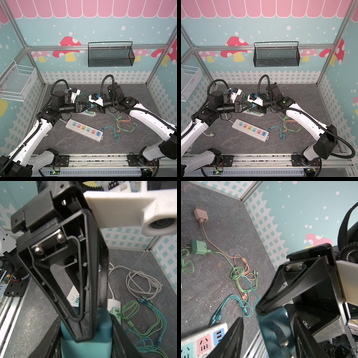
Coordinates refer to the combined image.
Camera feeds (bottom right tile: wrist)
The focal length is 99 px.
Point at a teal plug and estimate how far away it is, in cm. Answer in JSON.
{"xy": [275, 328], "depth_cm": 8.3}
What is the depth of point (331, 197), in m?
0.559
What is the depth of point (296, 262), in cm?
12.2
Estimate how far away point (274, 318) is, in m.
0.083
